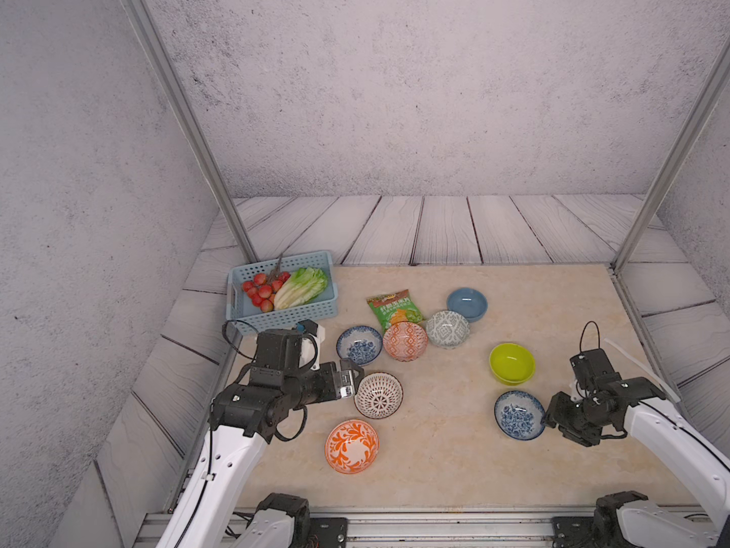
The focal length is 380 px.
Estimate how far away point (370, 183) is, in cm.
105.4
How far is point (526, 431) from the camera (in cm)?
87.5
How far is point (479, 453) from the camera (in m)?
0.86
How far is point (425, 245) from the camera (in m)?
1.22
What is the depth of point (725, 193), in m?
0.84
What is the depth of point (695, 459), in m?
0.48
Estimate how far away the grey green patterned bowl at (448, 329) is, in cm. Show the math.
Real span ≈ 10.6 cm
Opposite edges: (439, 346), (456, 312)
Span in pixels = sqrt((456 - 439)^2 + (346 - 312)^2) = 38 px
Depth = focal length * real span / span in pixels = 380 * 10.6 / 38 = 106.0 cm
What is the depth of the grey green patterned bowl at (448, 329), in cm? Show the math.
Real span ≈ 12.1 cm
Opposite edges: (428, 319), (468, 339)
Span in pixels = sqrt((468 - 428)^2 + (339 - 319)^2) = 45 px
Depth = focal length * real span / span in pixels = 380 * 12.1 / 45 = 102.2 cm
